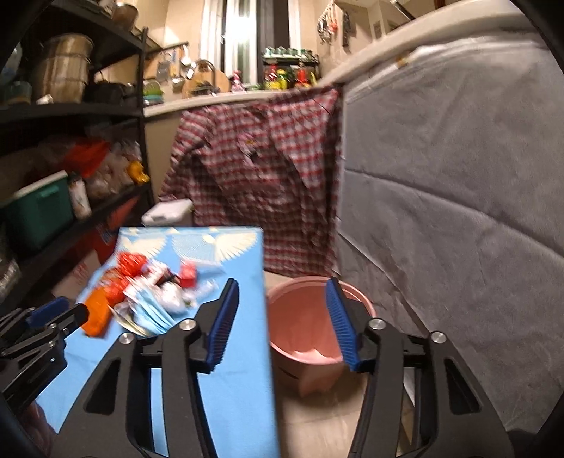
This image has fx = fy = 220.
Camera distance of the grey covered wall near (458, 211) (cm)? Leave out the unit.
20.5
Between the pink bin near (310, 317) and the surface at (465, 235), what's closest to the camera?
surface at (465, 235)
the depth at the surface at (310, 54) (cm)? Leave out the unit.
112.8
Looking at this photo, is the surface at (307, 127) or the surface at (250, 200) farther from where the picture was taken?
surface at (250, 200)
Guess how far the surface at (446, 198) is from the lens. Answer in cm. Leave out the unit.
22.6
